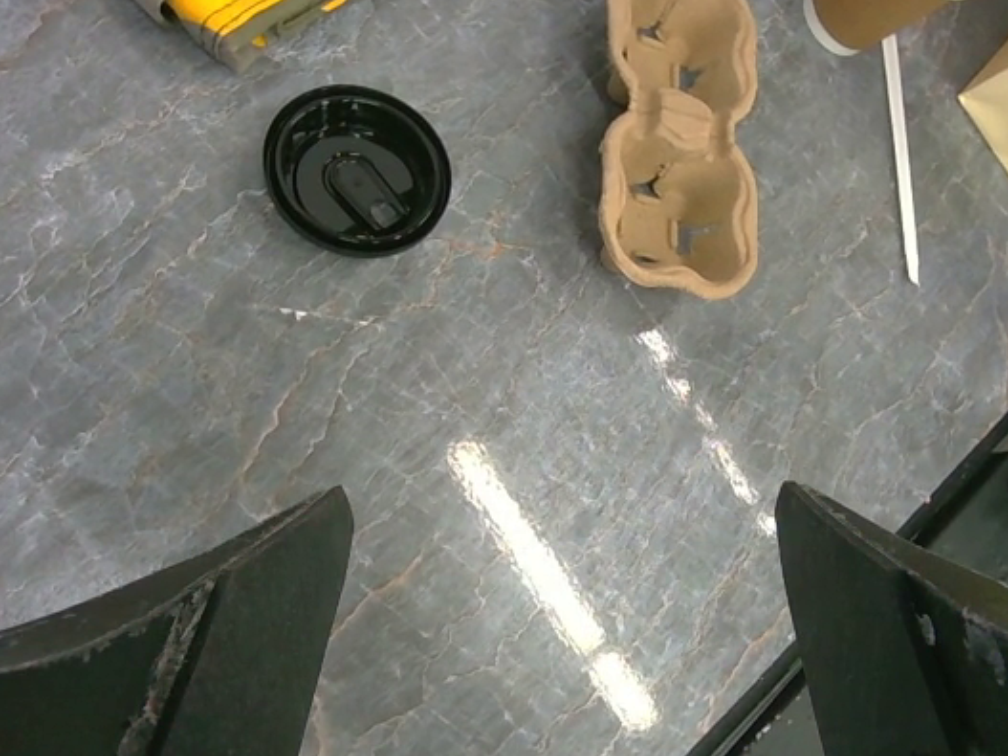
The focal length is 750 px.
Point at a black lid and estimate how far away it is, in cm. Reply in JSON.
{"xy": [356, 163], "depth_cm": 38.3}
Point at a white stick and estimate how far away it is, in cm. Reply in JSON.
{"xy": [892, 43], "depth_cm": 57.4}
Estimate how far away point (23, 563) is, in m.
0.308
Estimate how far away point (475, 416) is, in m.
0.398
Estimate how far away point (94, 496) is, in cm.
32.2
